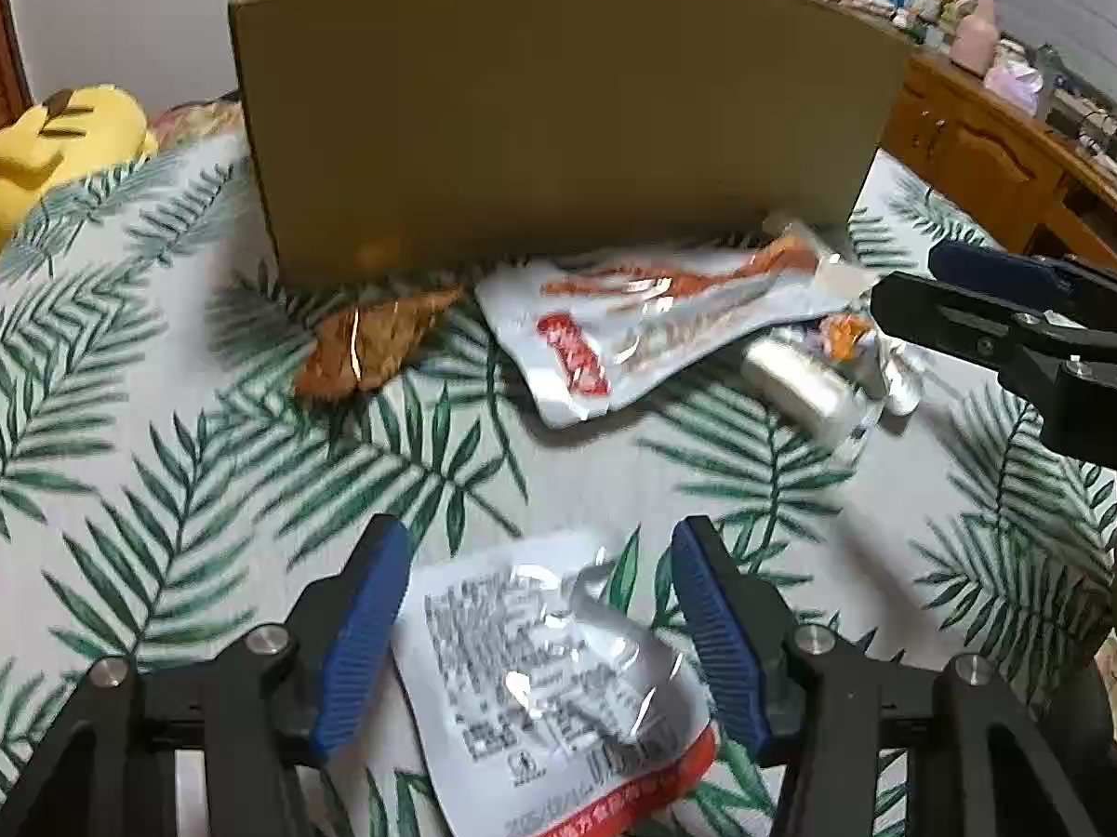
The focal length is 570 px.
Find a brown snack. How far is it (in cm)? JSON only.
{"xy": [358, 352], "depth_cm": 17.3}
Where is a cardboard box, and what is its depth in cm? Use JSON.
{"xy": [445, 99], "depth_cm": 17.8}
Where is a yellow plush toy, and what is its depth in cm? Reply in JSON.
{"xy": [79, 133], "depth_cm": 63.6}
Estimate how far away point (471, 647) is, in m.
0.124
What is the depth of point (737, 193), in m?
0.255
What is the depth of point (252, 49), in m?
0.140
